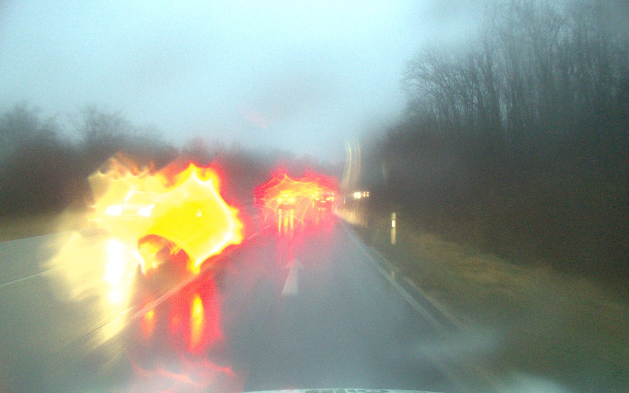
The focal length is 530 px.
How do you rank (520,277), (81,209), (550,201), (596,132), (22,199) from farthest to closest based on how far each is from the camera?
(81,209)
(22,199)
(550,201)
(596,132)
(520,277)

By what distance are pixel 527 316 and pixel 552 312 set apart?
0.38 meters

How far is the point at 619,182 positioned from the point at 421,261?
5074mm

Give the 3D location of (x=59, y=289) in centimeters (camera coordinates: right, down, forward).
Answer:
(-415, 146, 843)

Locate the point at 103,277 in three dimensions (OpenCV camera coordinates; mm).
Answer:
(-3931, 1458, 9601)

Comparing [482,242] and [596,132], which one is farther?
[482,242]

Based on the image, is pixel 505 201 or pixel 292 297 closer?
pixel 292 297

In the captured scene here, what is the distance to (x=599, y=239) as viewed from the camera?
39.9 feet

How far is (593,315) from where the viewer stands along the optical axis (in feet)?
21.2

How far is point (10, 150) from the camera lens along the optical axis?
94.0 ft

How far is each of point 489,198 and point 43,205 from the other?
23.8m

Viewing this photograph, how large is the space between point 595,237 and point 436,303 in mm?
8238

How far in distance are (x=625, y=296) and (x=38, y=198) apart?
31.3 metres

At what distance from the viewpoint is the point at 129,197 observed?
71.0 feet

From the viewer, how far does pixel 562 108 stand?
114 ft

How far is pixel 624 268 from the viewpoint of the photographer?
38.5ft

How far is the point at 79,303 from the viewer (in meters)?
7.30

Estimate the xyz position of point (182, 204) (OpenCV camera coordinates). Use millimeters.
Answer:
(-2939, 235, 11310)

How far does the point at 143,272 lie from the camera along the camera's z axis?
11.0 m

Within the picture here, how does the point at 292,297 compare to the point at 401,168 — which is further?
the point at 401,168

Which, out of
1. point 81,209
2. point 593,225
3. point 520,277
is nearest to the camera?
point 520,277

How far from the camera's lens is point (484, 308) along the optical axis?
714cm

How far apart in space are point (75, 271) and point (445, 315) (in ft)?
23.9
